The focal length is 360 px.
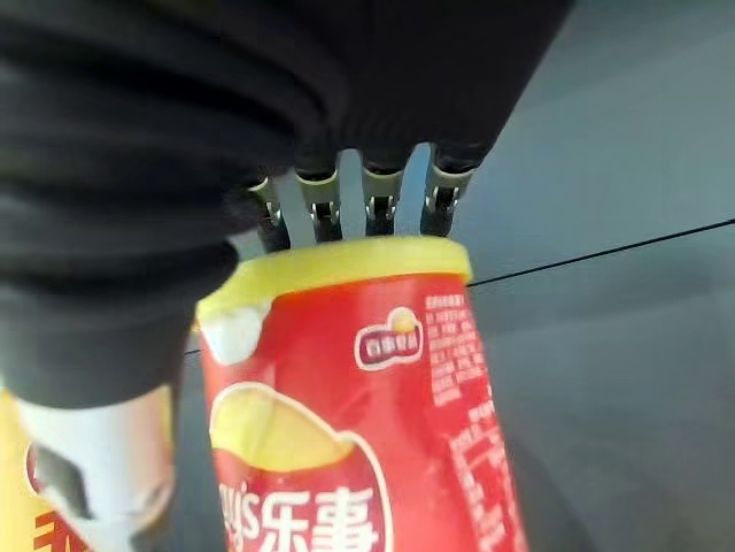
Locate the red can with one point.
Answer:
[355, 424]

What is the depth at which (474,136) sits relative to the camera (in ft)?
0.266

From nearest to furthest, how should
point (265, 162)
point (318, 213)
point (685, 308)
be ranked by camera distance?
point (265, 162)
point (318, 213)
point (685, 308)

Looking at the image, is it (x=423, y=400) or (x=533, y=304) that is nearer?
(x=423, y=400)

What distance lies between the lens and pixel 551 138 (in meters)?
0.254

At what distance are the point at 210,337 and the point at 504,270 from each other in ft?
0.747

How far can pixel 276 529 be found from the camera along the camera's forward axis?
0.269 feet

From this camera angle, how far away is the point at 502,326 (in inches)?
10.31

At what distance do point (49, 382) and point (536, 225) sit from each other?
274 millimetres

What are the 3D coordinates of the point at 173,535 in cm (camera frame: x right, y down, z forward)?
(-17.3, 23.8, 36.0)

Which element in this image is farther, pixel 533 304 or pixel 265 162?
pixel 533 304

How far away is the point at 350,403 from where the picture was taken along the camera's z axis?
0.270 ft

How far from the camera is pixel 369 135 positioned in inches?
3.21

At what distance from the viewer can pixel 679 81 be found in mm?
227

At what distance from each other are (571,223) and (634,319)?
0.073m

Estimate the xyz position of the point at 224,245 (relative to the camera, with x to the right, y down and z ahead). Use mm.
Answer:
(-22, -9, 64)

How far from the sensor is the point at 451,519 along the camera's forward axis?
0.083 meters

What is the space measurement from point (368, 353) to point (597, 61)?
0.945 feet
